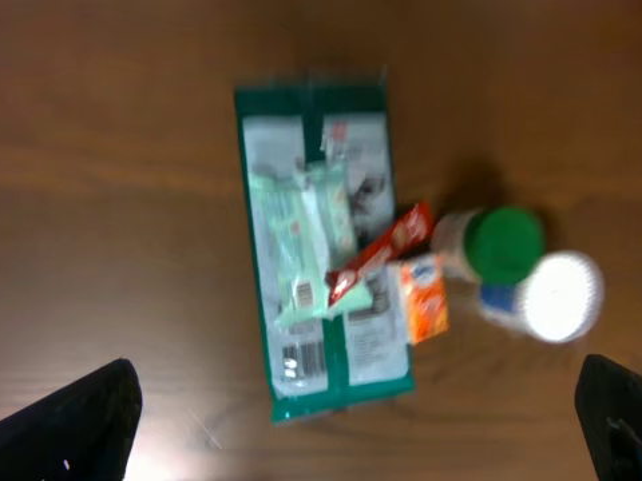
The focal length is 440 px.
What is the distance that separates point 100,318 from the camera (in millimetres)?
363

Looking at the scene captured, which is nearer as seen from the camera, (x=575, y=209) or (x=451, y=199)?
(x=451, y=199)

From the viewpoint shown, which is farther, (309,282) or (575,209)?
(575,209)

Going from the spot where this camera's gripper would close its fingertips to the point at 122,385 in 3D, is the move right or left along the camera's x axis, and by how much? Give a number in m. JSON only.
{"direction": "left", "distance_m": 0.047}

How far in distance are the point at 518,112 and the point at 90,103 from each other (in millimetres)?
407

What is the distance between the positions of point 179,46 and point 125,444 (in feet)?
1.179

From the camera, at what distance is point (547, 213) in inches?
18.00

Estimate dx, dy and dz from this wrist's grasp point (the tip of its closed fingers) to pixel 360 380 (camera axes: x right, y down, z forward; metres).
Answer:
(0.031, 0.094, 0.302)

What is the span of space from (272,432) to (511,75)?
0.430 m

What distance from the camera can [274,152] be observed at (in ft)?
1.247

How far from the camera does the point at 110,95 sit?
1.193ft

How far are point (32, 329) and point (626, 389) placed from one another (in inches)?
15.66

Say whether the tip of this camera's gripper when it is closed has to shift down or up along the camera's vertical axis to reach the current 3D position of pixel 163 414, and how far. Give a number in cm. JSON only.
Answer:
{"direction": "down", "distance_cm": 11.3}

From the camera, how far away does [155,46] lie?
37.1 cm

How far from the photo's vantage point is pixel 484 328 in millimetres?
441

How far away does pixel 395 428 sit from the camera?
42.0 cm

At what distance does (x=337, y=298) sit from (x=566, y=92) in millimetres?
348

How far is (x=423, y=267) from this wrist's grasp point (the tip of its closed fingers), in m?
0.301

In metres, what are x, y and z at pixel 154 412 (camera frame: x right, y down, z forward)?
(-0.139, 0.144, 0.373)

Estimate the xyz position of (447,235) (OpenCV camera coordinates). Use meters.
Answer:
(0.116, -0.004, 0.390)

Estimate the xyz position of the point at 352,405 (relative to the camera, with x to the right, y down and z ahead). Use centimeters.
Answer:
(3.1, 15.7, 41.1)

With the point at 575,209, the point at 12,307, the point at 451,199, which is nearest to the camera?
the point at 12,307

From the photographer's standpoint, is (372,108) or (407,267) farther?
(372,108)

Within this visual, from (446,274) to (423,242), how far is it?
0.040 meters

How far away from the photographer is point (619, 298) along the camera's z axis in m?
0.481

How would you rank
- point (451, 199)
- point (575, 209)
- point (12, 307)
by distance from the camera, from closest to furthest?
point (12, 307)
point (451, 199)
point (575, 209)

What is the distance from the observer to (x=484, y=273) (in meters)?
0.350
